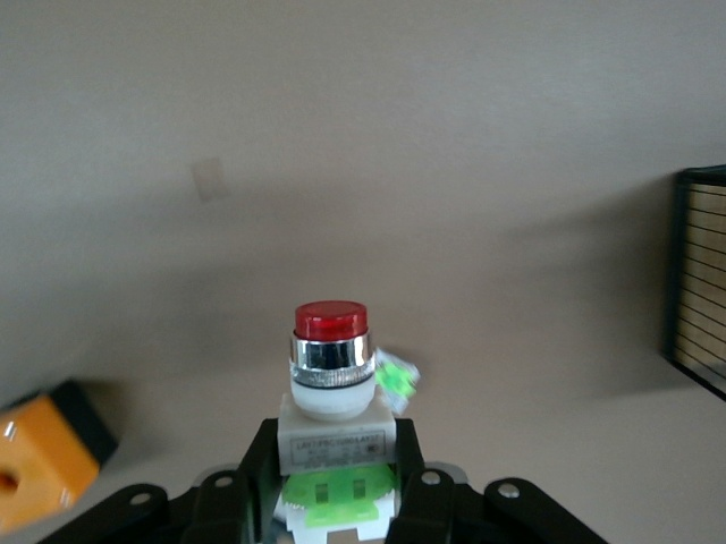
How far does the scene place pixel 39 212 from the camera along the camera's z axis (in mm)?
325

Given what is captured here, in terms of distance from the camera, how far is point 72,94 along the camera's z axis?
11.91 inches

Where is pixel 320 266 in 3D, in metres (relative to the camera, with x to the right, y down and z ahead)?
(-0.036, -0.008, 0.341)

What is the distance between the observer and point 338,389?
0.136 meters

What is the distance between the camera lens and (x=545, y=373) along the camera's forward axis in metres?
0.373

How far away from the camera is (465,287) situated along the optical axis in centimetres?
34.9

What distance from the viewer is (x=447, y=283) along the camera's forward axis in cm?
34.8

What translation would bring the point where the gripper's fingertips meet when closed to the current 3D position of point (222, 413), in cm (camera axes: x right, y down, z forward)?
(-11.3, 5.5, 21.3)

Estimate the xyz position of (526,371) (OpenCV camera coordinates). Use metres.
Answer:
(0.136, 0.080, 0.372)

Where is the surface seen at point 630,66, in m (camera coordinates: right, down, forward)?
(0.184, -0.148, 0.305)

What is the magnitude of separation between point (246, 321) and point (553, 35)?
0.306m

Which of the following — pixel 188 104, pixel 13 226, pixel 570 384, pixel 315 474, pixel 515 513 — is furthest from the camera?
pixel 570 384

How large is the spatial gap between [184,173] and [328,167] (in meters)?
0.105

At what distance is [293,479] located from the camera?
0.138m

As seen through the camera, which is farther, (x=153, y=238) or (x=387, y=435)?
(x=153, y=238)

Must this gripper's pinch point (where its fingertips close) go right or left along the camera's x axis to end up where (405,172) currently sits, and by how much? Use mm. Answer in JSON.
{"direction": "right", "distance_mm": 39}

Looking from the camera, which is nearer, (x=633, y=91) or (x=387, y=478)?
(x=387, y=478)

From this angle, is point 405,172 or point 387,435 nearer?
point 387,435

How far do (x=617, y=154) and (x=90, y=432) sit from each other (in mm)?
470

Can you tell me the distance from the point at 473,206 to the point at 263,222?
0.519 feet

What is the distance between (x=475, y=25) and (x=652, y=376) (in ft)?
1.049

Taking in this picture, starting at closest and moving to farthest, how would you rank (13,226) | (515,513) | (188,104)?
(515,513) < (188,104) < (13,226)

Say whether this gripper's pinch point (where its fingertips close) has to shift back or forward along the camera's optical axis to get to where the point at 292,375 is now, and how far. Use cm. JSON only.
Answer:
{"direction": "back", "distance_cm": 2.2}

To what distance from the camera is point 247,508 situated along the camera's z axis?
4.41 inches

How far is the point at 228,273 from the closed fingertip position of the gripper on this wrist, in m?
0.212

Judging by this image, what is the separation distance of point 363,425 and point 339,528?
3.7cm

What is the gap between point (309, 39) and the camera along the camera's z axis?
0.296 meters
